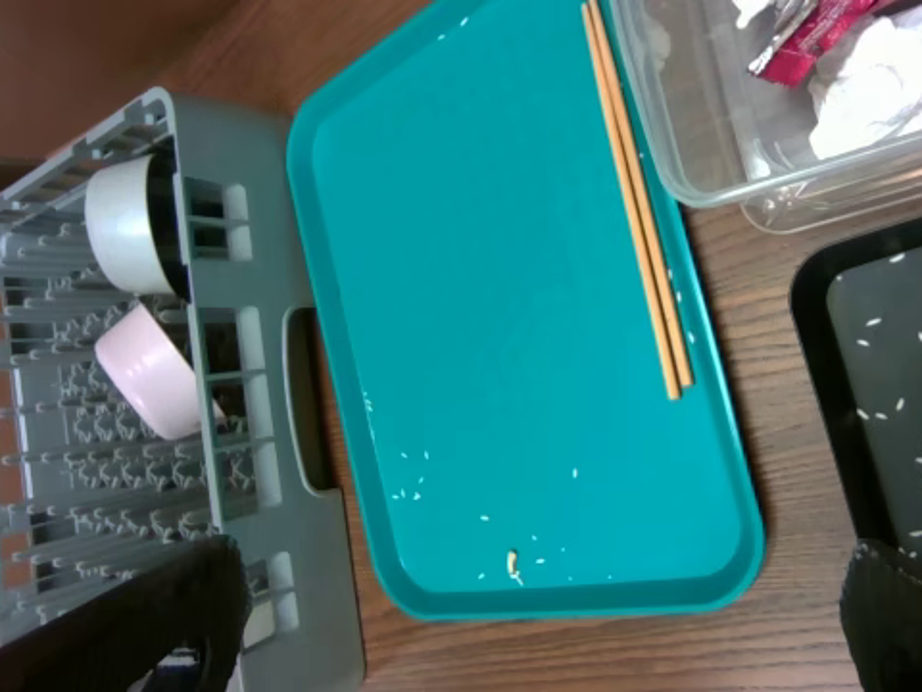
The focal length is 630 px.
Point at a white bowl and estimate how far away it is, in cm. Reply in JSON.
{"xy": [127, 233], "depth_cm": 46.8}
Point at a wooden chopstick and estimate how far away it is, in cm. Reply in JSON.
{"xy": [609, 87], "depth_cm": 36.4}
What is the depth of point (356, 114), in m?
0.484
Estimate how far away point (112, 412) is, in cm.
67.7
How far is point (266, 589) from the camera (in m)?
0.455
